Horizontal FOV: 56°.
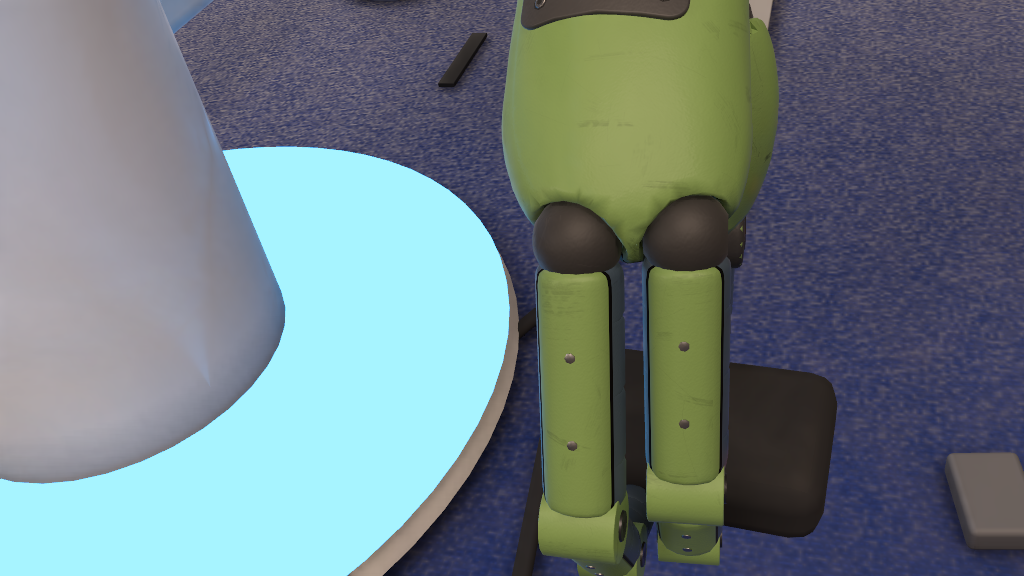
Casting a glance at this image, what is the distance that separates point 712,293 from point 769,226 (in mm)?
652

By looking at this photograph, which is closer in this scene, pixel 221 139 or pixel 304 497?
pixel 304 497

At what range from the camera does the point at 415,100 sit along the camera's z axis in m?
1.084

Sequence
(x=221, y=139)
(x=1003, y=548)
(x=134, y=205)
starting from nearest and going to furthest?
1. (x=1003, y=548)
2. (x=134, y=205)
3. (x=221, y=139)

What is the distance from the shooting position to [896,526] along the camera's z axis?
1.852 ft

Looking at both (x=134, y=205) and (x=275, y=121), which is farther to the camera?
(x=275, y=121)

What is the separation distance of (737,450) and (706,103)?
0.111 metres

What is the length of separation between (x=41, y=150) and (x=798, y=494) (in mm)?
455

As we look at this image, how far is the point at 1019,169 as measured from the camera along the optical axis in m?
0.816

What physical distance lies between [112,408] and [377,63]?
0.663 m

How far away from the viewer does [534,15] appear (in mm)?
194

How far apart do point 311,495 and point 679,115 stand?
485 millimetres

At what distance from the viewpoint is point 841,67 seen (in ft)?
3.273

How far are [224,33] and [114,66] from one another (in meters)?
0.827

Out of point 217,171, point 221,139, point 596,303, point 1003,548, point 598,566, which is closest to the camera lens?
point 596,303

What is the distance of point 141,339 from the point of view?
613 mm

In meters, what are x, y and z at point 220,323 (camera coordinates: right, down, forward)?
(-0.199, 0.024, 0.658)

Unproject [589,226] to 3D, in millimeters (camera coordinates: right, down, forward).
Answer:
(14, -11, 180)

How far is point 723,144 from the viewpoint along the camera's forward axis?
0.180 m

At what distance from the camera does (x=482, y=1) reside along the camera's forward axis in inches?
50.39

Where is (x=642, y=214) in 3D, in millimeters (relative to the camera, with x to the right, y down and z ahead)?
(24, -14, 178)

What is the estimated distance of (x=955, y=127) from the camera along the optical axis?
880mm

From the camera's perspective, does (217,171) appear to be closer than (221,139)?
Yes
